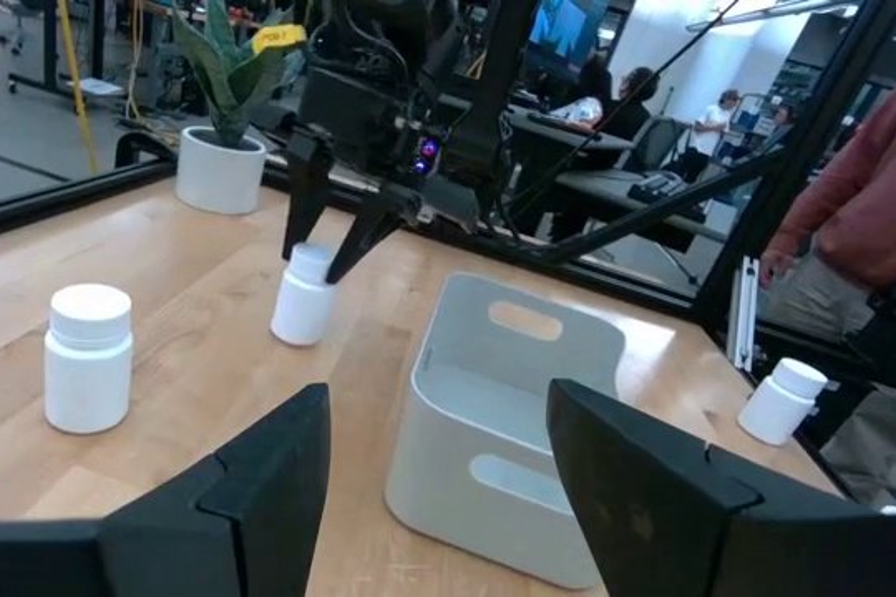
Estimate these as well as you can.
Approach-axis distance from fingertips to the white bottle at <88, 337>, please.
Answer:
14.3 centimeters
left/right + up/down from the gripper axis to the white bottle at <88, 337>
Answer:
15.6 centimeters left; 4.9 centimeters down
